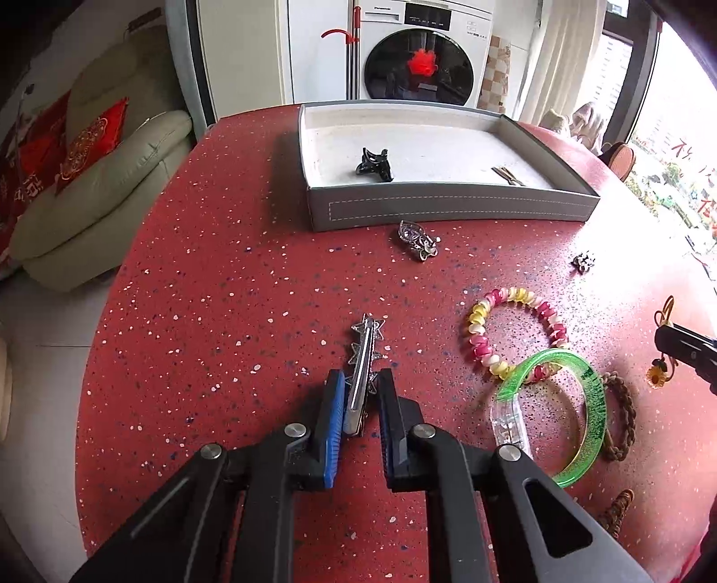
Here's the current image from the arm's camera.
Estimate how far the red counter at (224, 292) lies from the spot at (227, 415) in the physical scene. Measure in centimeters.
I get 7.8 centimeters.
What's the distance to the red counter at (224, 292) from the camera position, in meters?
It's roughly 0.161 meters from the lens.
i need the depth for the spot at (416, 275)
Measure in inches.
Approximately 6.7 inches.
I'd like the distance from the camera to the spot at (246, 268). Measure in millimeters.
I'd estimate 171 millimeters.
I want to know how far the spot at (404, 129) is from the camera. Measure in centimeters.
About 29.5 centimeters from the camera.
